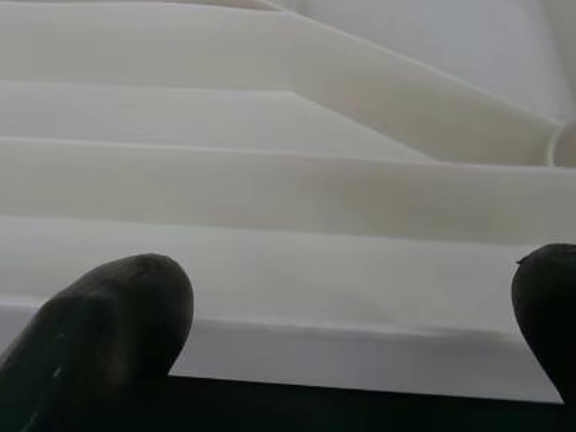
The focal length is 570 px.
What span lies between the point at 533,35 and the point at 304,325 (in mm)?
157

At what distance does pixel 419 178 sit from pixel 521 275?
0.052m

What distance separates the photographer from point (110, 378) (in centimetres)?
6.9

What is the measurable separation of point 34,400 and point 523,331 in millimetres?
77

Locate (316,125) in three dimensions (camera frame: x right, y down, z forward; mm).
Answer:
(9, -29, 186)

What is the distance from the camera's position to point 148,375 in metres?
0.086

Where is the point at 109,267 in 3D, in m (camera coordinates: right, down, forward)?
(-0.027, 0.008, 0.087)

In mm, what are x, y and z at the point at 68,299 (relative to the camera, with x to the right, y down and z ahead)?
(-28, 11, 74)

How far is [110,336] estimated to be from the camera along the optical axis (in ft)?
0.232

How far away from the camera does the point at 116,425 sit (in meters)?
0.072

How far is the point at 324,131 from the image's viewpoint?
184 millimetres

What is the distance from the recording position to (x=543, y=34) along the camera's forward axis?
214 millimetres

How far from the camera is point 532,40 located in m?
0.211

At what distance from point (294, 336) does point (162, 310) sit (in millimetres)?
39

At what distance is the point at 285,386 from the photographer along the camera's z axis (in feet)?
0.429

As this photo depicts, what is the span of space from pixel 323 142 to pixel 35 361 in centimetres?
13.0

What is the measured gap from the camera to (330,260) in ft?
0.511
